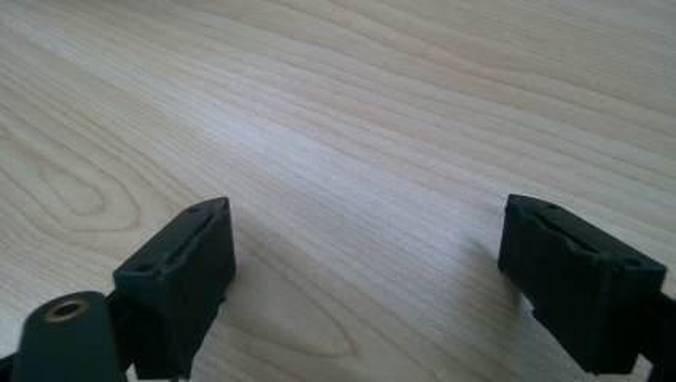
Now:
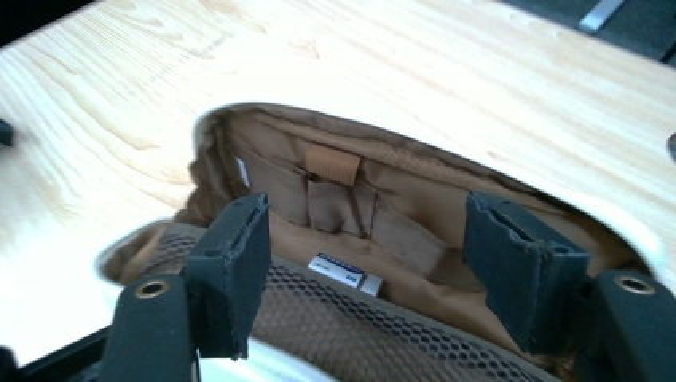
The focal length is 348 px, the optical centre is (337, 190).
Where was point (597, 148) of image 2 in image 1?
out of view
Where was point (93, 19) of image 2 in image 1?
out of view
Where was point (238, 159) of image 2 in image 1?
out of view
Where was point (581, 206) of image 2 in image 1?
out of view
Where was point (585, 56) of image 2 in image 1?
out of view
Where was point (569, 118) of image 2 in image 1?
out of view
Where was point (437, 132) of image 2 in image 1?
out of view
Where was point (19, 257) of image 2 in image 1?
out of view
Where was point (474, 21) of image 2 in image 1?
out of view
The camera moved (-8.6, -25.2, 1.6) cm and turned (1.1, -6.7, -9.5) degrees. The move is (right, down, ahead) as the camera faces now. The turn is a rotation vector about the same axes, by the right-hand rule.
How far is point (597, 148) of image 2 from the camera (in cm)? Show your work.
In image 1: out of view, so can't triangulate
Depth ≈ 26.4 cm
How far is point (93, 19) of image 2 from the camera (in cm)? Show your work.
In image 1: out of view, so can't triangulate
Depth ≈ 35.8 cm
